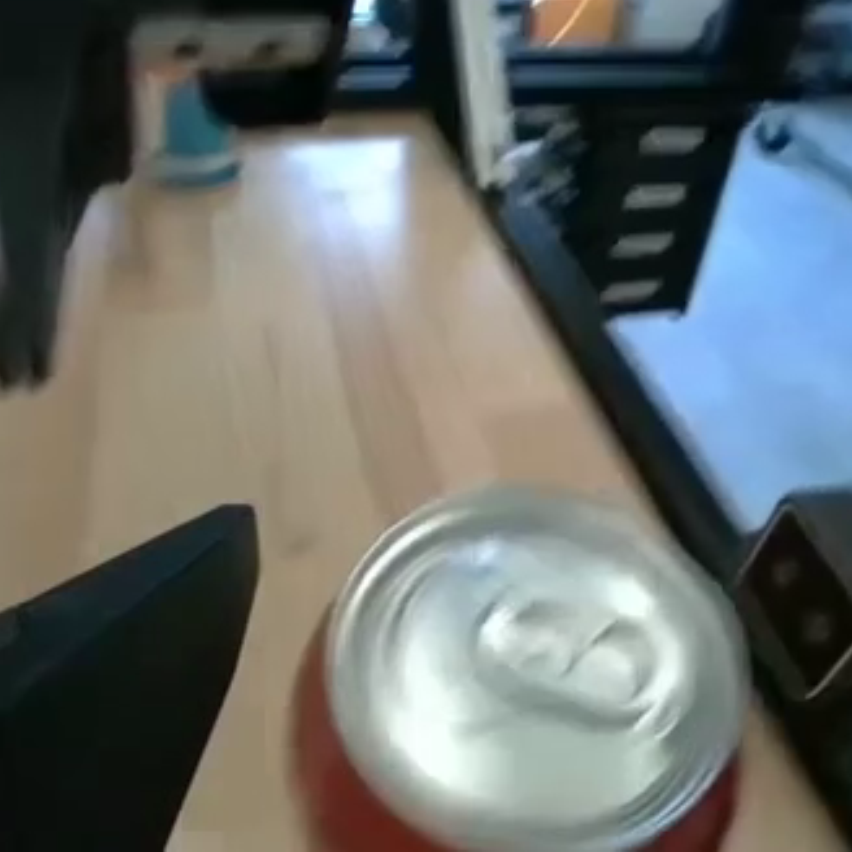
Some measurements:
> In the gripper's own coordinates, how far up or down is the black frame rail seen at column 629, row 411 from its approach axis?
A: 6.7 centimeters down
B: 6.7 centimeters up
A
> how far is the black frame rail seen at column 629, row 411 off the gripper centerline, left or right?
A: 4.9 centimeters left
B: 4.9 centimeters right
B
